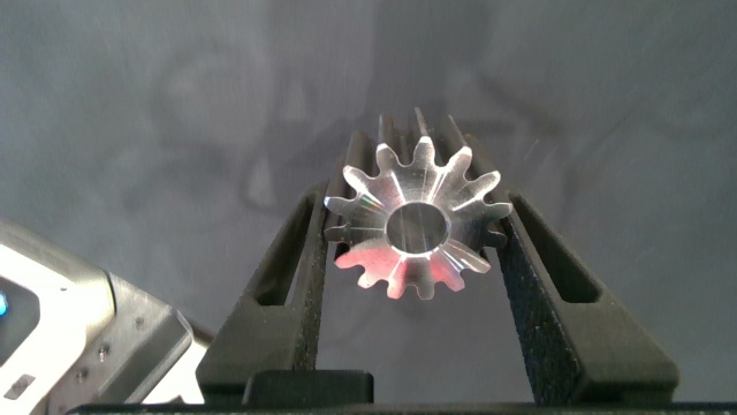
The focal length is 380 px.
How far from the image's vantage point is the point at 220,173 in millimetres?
176

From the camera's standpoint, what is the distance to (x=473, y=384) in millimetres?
265

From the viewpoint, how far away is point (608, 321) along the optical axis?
7.1cm

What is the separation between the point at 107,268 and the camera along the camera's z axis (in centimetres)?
21.0

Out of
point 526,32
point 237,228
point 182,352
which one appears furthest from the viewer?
point 182,352

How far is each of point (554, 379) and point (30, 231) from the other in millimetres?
250

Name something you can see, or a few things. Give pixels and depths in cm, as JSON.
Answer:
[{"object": "larger gear", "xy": [415, 219], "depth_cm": 10.1}, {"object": "black mat", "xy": [172, 117], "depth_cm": 16.1}]

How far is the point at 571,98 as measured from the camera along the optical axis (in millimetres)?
154

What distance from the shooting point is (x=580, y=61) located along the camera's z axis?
0.146 m

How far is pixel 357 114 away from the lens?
0.159 m

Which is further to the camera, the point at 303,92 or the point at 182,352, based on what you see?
the point at 182,352

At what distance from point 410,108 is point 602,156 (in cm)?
9.0

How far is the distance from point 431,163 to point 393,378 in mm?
214

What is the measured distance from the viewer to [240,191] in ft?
0.594

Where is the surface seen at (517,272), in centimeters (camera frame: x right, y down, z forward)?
(3.6, 1.6, 9.2)

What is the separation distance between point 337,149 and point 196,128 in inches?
2.47

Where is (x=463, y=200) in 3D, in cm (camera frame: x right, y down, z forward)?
(2.3, -0.2, 9.6)

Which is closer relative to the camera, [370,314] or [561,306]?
[561,306]
